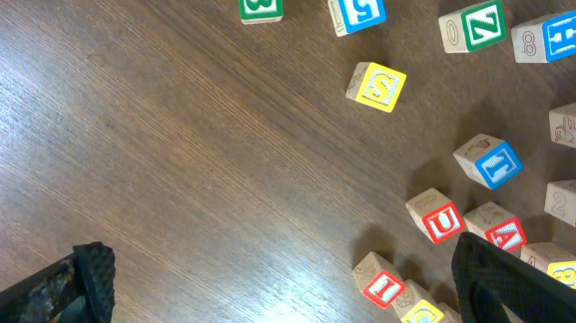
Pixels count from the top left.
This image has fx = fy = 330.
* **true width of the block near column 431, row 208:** 3.4 centimeters
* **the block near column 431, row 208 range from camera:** 27.1 centimeters
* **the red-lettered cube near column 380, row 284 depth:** 28.4 centimeters
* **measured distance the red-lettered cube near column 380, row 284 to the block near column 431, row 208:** 8.0 centimeters
